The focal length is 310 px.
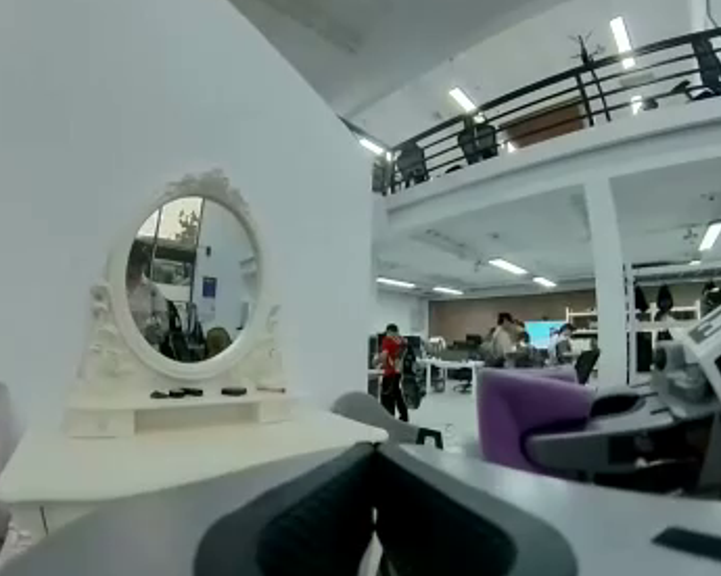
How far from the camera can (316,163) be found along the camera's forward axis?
1353 millimetres

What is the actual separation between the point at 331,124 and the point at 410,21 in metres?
3.510

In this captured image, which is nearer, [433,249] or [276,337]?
[276,337]

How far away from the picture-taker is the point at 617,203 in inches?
97.93

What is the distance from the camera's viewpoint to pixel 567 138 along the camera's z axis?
2.254 meters

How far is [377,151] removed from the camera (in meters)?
4.213

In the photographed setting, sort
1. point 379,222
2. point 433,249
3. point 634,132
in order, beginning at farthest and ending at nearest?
point 433,249, point 379,222, point 634,132

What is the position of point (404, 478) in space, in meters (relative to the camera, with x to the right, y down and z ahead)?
(0.014, 0.062, 0.092)

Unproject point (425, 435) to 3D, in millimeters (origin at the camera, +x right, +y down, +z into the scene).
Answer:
(295, 676, 1351)

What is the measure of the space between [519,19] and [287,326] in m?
4.505

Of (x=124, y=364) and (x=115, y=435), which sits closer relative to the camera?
(x=115, y=435)

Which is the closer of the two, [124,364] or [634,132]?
[124,364]

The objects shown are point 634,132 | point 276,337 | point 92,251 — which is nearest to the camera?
point 92,251

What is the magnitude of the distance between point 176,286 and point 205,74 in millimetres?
829

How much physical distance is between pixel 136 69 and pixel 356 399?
1577 mm

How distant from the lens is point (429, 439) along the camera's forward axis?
133.4 centimetres

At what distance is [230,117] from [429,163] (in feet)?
10.666

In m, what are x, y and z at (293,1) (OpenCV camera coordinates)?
(-0.941, -3.999, 3.422)

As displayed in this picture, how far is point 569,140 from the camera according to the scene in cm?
224.1

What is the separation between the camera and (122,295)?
2.625 feet

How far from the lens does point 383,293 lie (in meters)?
5.773

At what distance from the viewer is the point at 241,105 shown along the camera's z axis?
43.62 inches

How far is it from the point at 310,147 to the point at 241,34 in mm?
617
